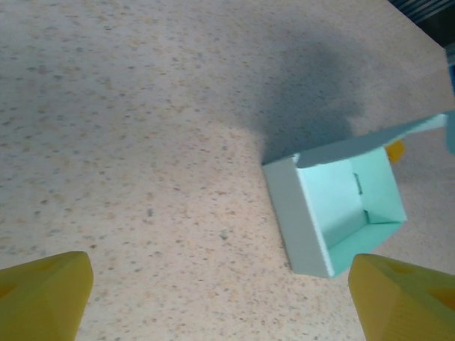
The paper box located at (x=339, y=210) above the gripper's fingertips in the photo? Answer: Yes.
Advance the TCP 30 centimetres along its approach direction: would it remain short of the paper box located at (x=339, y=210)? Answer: No.
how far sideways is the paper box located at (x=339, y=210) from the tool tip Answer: Right 13.1 centimetres.
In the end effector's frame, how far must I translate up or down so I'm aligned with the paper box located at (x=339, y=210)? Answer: Down 12.1 centimetres.
